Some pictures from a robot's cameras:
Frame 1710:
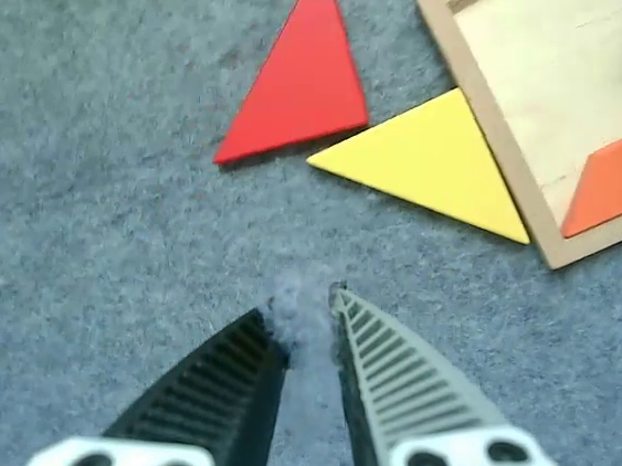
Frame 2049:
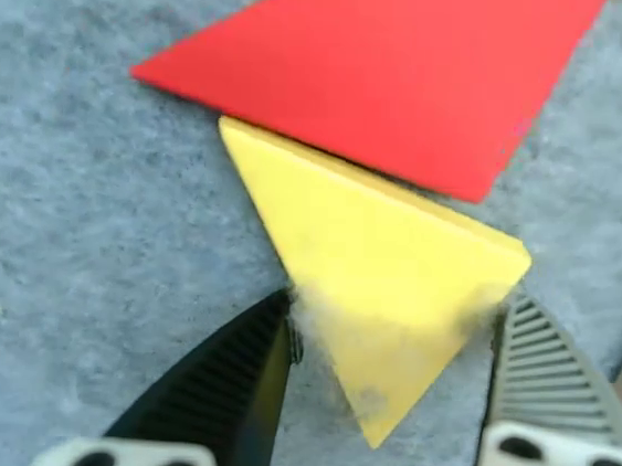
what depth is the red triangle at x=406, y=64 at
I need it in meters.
Approximately 0.081 m.
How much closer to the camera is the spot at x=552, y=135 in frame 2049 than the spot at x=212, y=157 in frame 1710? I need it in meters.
0.125 m.
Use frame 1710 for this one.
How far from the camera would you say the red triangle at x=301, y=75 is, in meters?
Approximately 0.198 m.
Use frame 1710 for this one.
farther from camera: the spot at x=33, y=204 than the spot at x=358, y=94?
Yep.
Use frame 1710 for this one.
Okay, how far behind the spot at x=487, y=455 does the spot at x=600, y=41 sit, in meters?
Approximately 0.110 m.
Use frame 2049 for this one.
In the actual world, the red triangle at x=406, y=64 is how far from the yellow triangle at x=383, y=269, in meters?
Approximately 0.042 m.
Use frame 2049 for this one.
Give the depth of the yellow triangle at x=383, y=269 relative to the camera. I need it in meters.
Approximately 0.104 m.
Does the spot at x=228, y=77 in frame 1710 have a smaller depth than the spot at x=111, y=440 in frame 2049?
Nope.
